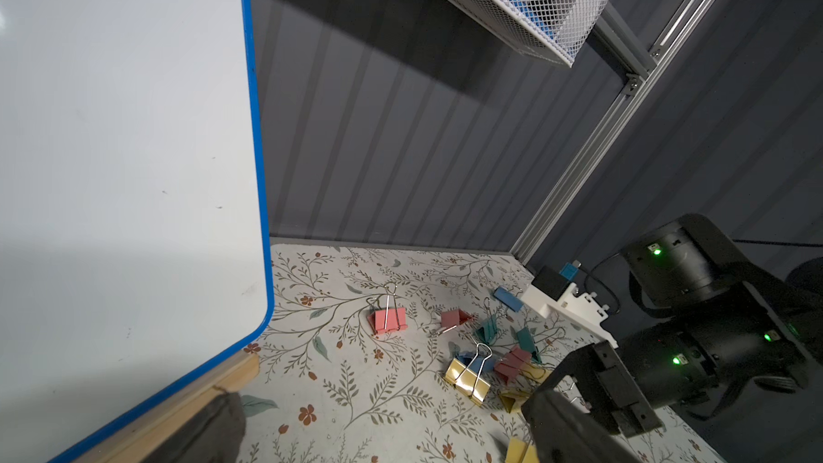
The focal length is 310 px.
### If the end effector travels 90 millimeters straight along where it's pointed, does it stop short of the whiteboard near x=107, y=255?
no

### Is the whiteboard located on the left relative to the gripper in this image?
yes

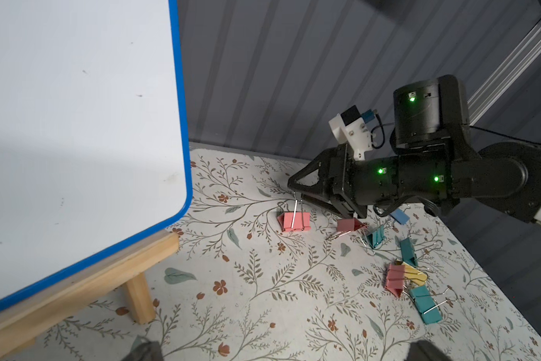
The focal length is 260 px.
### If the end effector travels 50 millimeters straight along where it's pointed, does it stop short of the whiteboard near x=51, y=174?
yes

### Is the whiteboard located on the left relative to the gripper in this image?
yes

